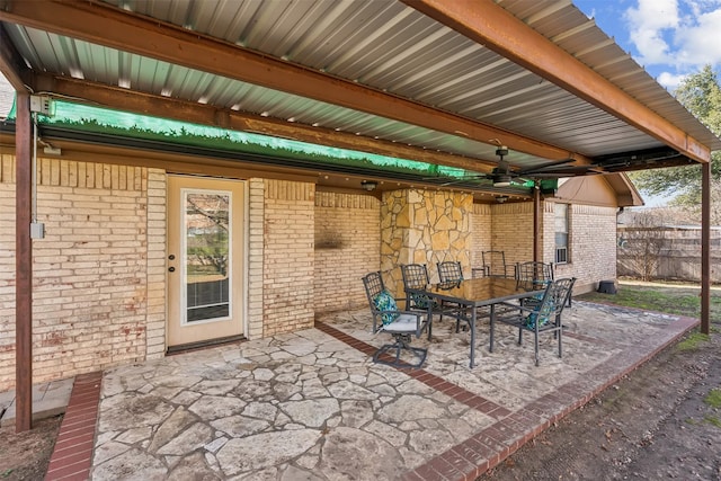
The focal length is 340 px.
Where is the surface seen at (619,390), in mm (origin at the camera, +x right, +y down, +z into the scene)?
(2667, 1546, 3465)

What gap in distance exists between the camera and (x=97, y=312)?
3.62 metres

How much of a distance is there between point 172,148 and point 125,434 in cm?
265

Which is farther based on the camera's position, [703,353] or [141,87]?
[703,353]

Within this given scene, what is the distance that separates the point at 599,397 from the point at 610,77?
2956 mm

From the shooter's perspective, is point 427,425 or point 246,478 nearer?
point 246,478

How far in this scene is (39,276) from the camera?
131 inches

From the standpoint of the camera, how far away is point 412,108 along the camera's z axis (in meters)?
3.27

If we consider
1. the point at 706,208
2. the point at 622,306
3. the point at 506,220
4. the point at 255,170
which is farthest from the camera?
the point at 506,220

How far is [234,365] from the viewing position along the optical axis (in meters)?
3.75

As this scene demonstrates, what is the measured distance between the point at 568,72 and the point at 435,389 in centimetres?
285

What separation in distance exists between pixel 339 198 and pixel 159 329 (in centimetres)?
359

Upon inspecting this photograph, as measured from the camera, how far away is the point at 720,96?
40.1 ft

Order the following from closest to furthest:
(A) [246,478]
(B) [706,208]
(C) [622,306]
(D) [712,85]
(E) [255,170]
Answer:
(A) [246,478]
(E) [255,170]
(B) [706,208]
(C) [622,306]
(D) [712,85]

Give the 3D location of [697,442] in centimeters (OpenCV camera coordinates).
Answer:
(270, 161, 269)

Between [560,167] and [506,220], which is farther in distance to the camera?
[506,220]

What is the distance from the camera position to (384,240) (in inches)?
271

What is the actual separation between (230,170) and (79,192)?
61.6 inches

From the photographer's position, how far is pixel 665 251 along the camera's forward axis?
37.5 feet

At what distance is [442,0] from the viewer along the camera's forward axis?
159 centimetres

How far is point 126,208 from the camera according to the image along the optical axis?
377 cm

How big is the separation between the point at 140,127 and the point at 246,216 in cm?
167

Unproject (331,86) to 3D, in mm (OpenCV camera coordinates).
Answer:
(-235, -1262, 2746)
